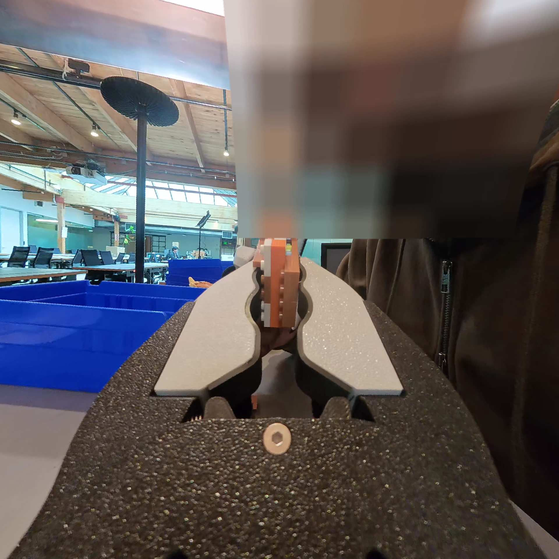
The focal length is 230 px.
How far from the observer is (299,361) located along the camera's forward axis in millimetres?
74

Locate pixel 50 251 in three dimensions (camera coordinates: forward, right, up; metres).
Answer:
(4.602, -4.499, 0.557)

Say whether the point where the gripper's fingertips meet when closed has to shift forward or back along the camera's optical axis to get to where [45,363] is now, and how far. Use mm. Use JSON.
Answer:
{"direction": "forward", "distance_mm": 120}

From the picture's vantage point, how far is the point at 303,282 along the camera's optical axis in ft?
0.34

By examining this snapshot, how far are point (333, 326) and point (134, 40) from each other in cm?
286.5

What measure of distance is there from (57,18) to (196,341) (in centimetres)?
301.2

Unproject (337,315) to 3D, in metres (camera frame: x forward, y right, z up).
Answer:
(0.087, 0.022, -0.013)

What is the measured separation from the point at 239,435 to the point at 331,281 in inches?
2.83

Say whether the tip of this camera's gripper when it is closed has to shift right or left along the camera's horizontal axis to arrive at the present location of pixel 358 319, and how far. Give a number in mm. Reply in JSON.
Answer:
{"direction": "right", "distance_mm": 30}

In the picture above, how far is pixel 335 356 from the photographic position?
72 mm

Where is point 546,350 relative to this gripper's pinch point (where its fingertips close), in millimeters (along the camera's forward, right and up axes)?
(28, 197, -62)

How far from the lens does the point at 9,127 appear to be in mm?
4242

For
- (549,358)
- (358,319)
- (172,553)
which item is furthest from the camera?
(549,358)

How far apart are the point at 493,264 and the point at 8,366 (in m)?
0.53

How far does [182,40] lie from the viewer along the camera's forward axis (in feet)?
6.34

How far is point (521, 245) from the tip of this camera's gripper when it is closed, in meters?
0.21

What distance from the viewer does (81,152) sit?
491.1 cm

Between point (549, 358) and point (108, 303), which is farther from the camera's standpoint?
point (108, 303)

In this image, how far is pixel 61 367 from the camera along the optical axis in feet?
0.87

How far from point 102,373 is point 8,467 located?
0.314ft

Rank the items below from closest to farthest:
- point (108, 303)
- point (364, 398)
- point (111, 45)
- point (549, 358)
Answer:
point (364, 398) < point (549, 358) < point (108, 303) < point (111, 45)

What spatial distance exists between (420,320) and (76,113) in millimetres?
5974

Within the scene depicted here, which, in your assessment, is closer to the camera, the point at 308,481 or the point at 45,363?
the point at 308,481

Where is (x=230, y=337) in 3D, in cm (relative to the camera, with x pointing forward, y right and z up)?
(7.9, -1.7, -1.9)

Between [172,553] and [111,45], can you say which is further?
[111,45]

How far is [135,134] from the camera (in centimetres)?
445.6

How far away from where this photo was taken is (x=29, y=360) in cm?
26.5
